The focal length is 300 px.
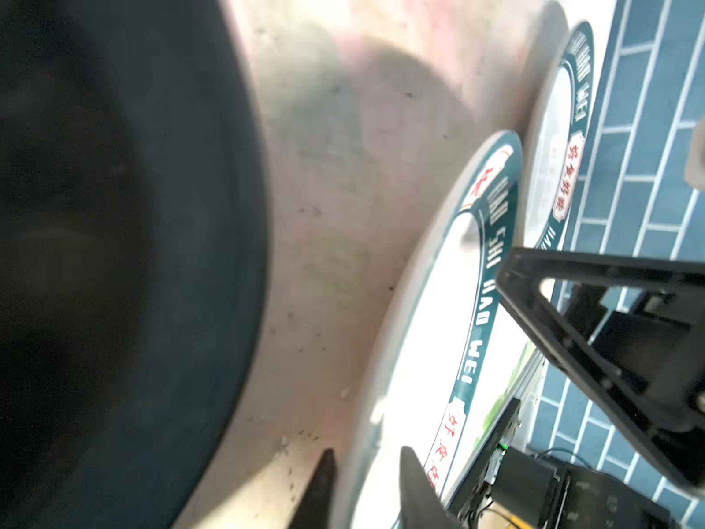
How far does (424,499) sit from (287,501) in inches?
2.44

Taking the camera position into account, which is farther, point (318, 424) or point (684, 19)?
point (684, 19)

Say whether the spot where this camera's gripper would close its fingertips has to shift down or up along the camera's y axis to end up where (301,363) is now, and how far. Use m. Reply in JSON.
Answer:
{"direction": "up", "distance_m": 0.024}

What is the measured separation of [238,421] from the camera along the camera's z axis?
0.083 metres

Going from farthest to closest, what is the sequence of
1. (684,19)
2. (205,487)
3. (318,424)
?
(684,19) > (318,424) > (205,487)

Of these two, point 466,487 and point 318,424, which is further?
point 466,487

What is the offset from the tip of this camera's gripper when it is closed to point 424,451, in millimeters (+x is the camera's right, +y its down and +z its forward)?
(36, 49, 75)

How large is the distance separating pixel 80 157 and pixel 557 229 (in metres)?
0.371

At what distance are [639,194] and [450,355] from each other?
1.539 ft

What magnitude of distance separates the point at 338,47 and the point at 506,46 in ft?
0.402

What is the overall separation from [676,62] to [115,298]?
0.608m

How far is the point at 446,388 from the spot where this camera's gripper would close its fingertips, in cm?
10.1

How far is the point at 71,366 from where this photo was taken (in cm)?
5.5

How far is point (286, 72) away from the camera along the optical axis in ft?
0.241

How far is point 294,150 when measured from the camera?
79 millimetres

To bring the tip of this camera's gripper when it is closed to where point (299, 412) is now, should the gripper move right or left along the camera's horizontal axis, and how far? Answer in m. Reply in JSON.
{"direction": "left", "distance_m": 0.024}

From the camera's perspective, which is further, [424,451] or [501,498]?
[501,498]

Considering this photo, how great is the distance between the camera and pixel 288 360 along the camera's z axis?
9.2 cm

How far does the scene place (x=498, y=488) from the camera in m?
0.313

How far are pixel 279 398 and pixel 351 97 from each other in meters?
0.088

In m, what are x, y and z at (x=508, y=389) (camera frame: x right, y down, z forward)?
(0.193, 0.145, 0.346)

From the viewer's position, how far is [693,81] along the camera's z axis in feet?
1.175

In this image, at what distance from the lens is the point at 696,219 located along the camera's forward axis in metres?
0.381

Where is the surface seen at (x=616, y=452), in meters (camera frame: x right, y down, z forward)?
(0.494, 0.329, 0.505)

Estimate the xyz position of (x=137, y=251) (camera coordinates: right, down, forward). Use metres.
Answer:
(-0.040, -0.002, 0.059)

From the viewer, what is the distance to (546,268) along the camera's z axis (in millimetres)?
102

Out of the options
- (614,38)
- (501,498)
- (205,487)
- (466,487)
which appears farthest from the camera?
(614,38)
